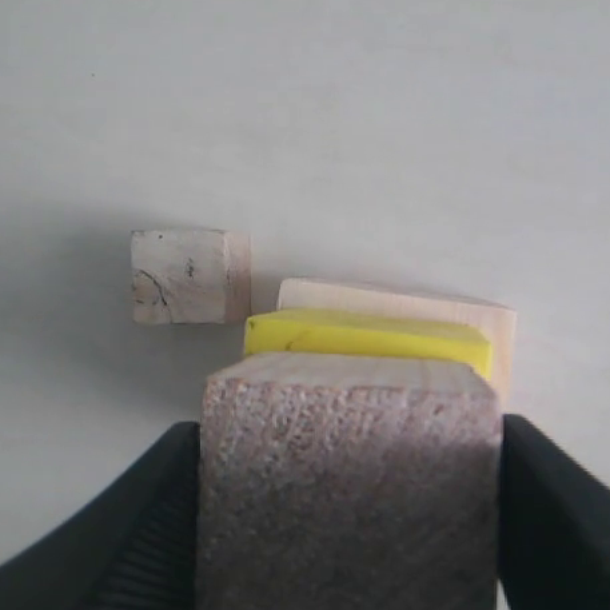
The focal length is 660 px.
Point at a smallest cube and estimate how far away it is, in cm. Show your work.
Location: (191, 271)
Opposite edges: (134, 277), (250, 274)
Size in the image = √((250 − 134)² + (277 − 274)²) = 116 px
Actual size ≈ 5.1 cm
Distance from the camera = focal length × actual size ÷ size in the image = 660 × 5.1 ÷ 116 = 29.0 cm
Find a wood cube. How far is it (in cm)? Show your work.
Location: (358, 481)
Opposite edges: (200, 490), (495, 496)
Size in the image = √((495 − 200)² + (496 − 490)²) = 295 px
Actual size ≈ 4.6 cm
Distance from the camera = focal length × actual size ÷ size in the image = 660 × 4.6 ÷ 295 = 10.3 cm
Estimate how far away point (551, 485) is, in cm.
8.8
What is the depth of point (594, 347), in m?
0.286
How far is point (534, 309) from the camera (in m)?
0.290
